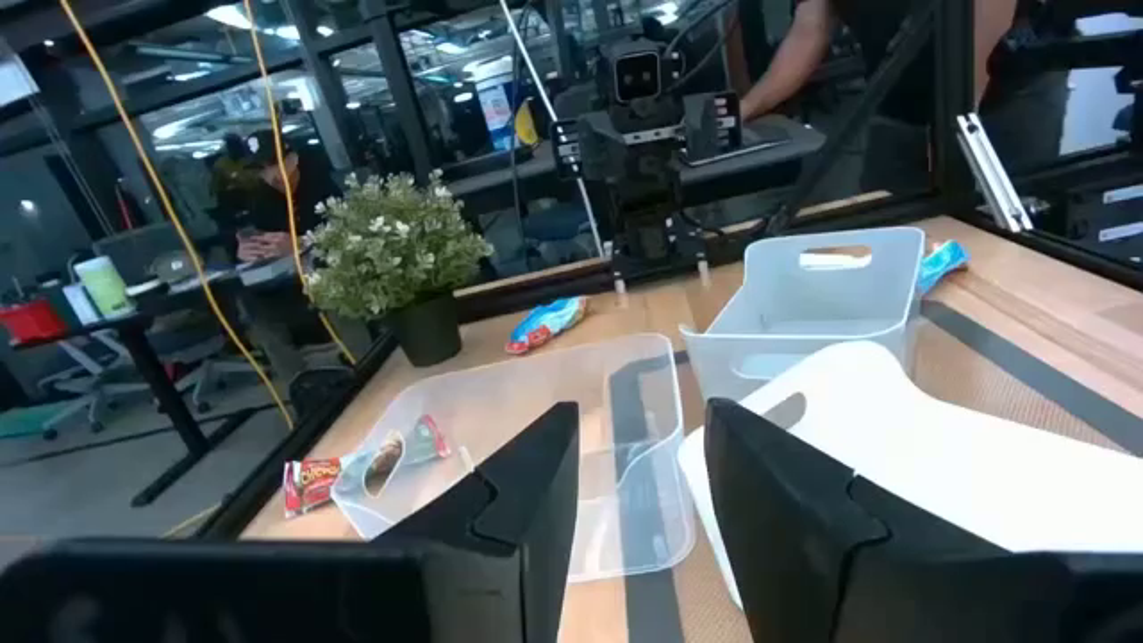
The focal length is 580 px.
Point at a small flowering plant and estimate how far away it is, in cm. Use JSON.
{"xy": [399, 250], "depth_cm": 59.2}
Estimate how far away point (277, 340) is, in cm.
282.1
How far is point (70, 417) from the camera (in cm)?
401.3
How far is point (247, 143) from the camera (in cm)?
242.8
